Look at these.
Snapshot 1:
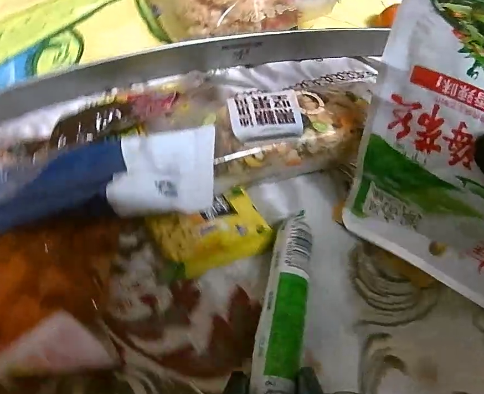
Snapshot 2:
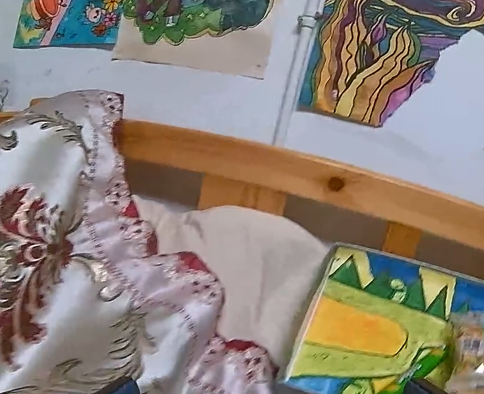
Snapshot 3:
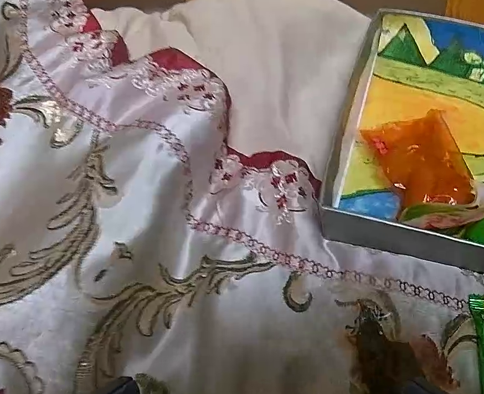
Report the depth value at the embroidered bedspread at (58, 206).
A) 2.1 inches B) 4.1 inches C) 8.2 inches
C) 8.2 inches
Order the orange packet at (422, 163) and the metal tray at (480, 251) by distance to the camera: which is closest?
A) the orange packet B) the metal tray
B) the metal tray
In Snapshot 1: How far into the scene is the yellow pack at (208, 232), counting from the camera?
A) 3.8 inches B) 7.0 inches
B) 7.0 inches
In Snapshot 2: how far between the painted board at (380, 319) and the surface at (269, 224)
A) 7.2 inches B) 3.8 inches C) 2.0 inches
A) 7.2 inches
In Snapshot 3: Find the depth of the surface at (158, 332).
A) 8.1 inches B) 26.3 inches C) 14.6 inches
A) 8.1 inches
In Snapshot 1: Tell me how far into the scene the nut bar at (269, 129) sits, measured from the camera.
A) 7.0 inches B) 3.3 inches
A) 7.0 inches
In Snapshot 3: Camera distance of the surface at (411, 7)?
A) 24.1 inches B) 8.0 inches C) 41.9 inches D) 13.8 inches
D) 13.8 inches
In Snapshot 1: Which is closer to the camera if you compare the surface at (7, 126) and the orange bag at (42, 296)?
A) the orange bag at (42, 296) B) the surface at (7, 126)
A) the orange bag at (42, 296)
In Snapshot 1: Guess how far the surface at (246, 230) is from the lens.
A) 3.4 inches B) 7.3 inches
B) 7.3 inches
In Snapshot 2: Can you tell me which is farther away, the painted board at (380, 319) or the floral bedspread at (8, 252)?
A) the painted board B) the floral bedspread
A) the painted board
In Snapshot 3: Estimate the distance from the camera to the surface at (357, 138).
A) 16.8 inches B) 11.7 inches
B) 11.7 inches
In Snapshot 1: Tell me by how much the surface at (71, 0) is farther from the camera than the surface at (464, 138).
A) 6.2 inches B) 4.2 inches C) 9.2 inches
B) 4.2 inches
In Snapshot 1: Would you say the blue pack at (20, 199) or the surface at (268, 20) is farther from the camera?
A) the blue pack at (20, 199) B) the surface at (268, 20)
B) the surface at (268, 20)
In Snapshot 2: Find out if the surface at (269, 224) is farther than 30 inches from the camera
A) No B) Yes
A) No
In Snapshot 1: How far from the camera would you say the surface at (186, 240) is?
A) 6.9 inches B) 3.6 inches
A) 6.9 inches
